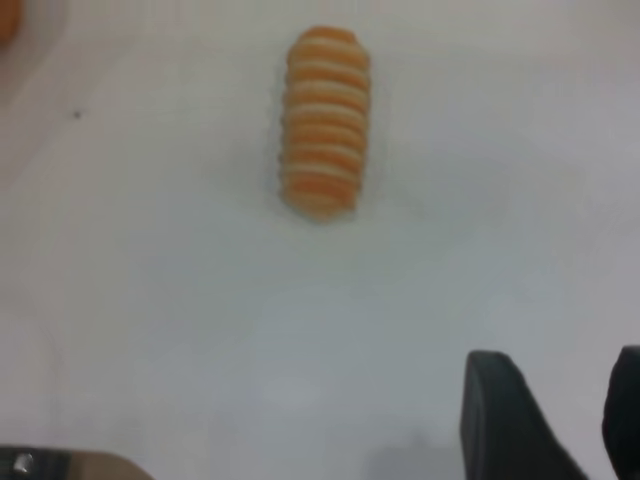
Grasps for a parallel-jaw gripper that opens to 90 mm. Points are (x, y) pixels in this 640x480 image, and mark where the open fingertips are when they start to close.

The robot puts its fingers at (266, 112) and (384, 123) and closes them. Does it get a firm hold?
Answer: Yes

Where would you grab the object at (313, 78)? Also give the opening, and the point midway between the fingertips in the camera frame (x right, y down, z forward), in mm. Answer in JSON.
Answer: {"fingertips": [[268, 123], [382, 128]], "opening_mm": 86, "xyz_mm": [7, -89, 456]}

